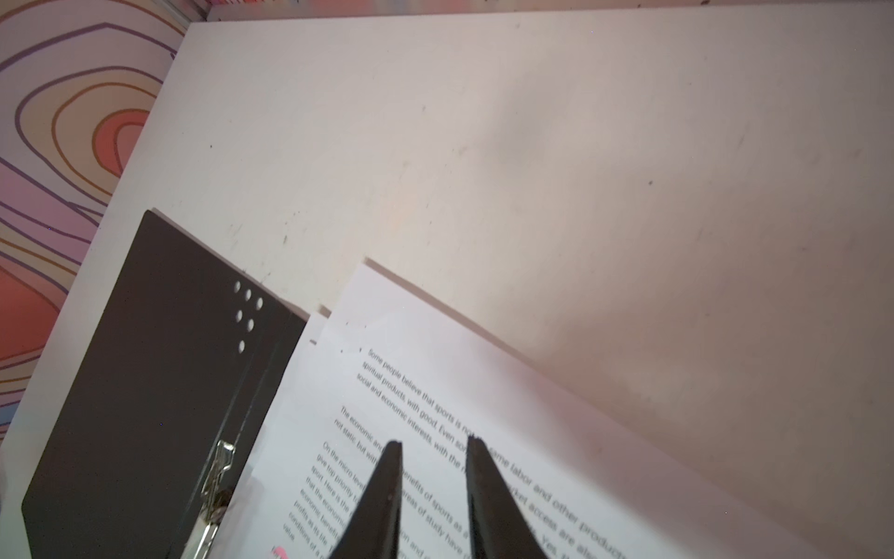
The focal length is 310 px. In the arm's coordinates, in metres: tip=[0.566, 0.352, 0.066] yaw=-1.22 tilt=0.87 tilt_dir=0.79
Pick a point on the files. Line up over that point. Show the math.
Files: pixel (436, 378)
Where the gripper would land: (477, 434)
Error right in the image ≈ -0.019 m
Error up in the image ≈ 0.022 m
Image right, in the arm's axes = (cos(yaw), sin(yaw)) = (cos(-1.22), sin(-1.22)) = (0.344, -0.939)
Image up, in the arm's axes = (-sin(yaw), cos(yaw)) = (0.939, 0.344)
Move = error right × image right + error up × image up = -0.019 × (0.344, -0.939) + 0.022 × (0.939, 0.344) = (0.014, 0.025) m
Goal = tip + move = (0.566, 0.352) + (0.014, 0.025) = (0.580, 0.377) m
Length of the move = √(0.014² + 0.025²) = 0.029 m
Lined up already (within 0.02 m)? 0.029 ≥ 0.02, so no
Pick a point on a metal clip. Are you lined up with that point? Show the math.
Metal clip: pixel (220, 464)
Where the gripper would land: (477, 434)
Error right in the image ≈ -0.172 m
Error up in the image ≈ -0.027 m
Image right, in the arm's axes = (cos(yaw), sin(yaw)) = (cos(-1.22), sin(-1.22)) = (0.344, -0.939)
Image up, in the arm's axes = (-sin(yaw), cos(yaw)) = (0.939, 0.344)
Move = error right × image right + error up × image up = -0.172 × (0.344, -0.939) + (-0.027) × (0.939, 0.344) = (-0.085, 0.152) m
Goal = tip + move = (0.566, 0.352) + (-0.085, 0.152) = (0.481, 0.504) m
Length of the move = √((-0.085)² + 0.152²) = 0.174 m
Lined up (within 0.02 m)? 0.174 ≥ 0.02, so no
